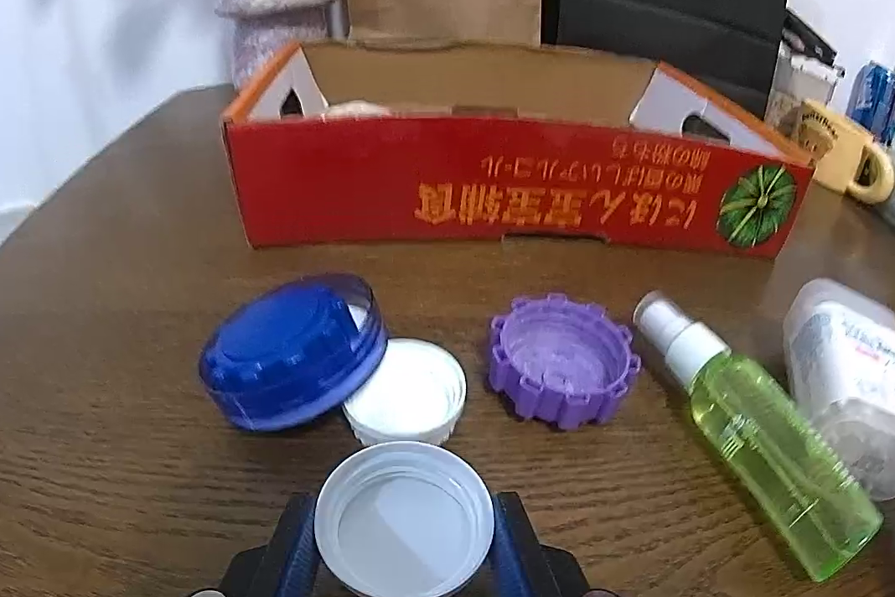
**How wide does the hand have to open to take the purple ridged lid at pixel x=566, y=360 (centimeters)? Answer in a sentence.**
A grasp on the purple ridged lid at pixel x=566, y=360 requires a jaw opening of about 5.3 centimeters.

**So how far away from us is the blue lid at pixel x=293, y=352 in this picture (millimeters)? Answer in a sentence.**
Along the camera's viewing axis, the blue lid at pixel x=293, y=352 is 156 millimeters out.

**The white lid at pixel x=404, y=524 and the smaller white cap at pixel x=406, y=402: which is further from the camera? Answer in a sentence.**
Of the pair the white lid at pixel x=404, y=524 and the smaller white cap at pixel x=406, y=402, the one farther out is the smaller white cap.

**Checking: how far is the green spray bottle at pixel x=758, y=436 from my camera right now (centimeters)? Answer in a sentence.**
The green spray bottle at pixel x=758, y=436 sits 14.1 centimeters from the camera.

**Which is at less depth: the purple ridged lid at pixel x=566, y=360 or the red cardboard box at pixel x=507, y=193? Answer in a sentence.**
Looking at the purple ridged lid at pixel x=566, y=360 and the red cardboard box at pixel x=507, y=193, the camera sits closer to the purple ridged lid.

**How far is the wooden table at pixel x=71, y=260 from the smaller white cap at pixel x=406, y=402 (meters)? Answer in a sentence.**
The wooden table at pixel x=71, y=260 and the smaller white cap at pixel x=406, y=402 are 0.234 meters apart.

